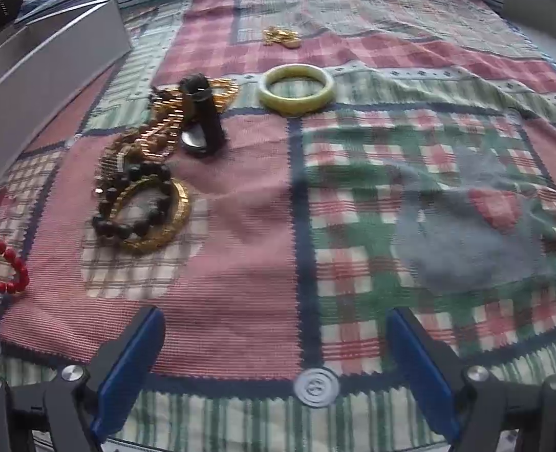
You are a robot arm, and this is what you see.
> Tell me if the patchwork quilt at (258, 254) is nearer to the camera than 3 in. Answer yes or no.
no
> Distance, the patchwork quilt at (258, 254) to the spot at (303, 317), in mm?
50 mm
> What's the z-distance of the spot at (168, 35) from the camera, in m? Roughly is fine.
0.42 m
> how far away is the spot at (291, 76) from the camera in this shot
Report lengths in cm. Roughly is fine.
31 cm
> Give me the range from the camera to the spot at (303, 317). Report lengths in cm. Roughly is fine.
18 cm
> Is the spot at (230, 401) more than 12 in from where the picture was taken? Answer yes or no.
no
